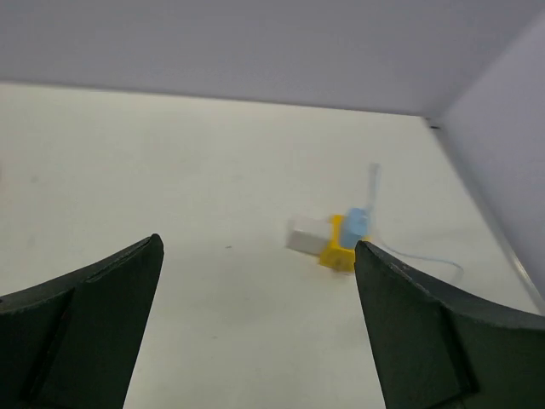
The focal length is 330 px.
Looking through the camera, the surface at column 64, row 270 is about 39 centimeters away.
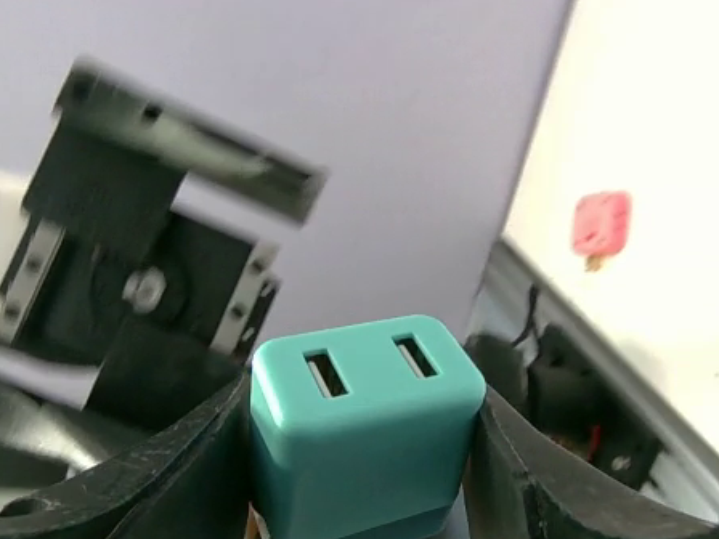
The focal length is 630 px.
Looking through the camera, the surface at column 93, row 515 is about 7 centimeters away.
